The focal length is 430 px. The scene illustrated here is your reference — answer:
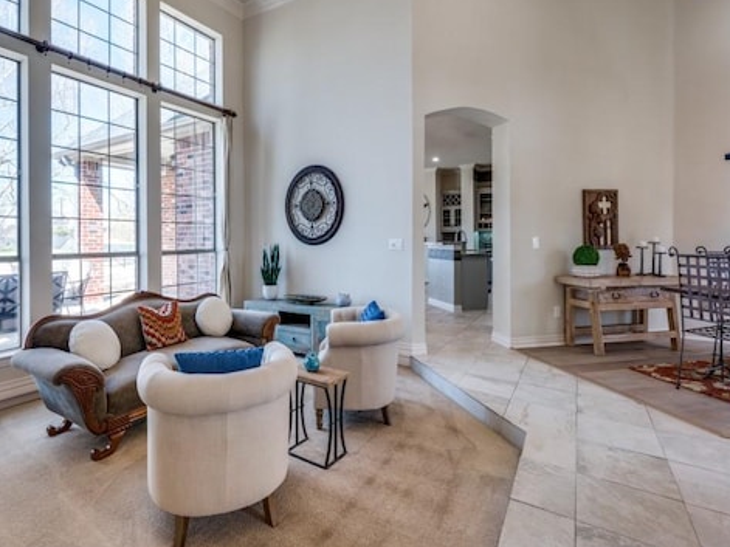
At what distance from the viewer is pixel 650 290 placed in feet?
16.6

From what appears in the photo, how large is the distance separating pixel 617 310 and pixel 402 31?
3.90 meters

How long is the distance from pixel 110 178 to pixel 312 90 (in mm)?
2626

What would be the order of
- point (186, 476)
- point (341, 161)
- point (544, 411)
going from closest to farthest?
point (186, 476) < point (544, 411) < point (341, 161)

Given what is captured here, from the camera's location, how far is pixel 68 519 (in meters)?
2.16

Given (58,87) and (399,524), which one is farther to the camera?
(58,87)

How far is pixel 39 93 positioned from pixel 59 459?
3032mm

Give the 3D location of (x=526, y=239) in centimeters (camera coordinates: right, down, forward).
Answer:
(180, -42, 511)

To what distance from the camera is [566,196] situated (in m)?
5.18

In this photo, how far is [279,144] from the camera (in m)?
5.55

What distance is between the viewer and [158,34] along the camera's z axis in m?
4.51

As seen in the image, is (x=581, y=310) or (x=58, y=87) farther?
(x=581, y=310)

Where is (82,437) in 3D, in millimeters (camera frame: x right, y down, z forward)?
(-2049, 1180, 3007)

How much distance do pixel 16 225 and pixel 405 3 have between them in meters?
4.45

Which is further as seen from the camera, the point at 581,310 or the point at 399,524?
the point at 581,310

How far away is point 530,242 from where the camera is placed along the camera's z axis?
5.13 meters

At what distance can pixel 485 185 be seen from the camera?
1130 cm

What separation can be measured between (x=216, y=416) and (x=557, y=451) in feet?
6.68

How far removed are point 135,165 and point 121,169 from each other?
0.58 feet

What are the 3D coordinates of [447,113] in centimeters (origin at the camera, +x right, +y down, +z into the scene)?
(92, -185, 492)

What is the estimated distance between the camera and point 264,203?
575cm

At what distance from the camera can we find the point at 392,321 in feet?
11.0

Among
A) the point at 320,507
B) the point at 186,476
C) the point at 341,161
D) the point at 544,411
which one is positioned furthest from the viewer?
the point at 341,161
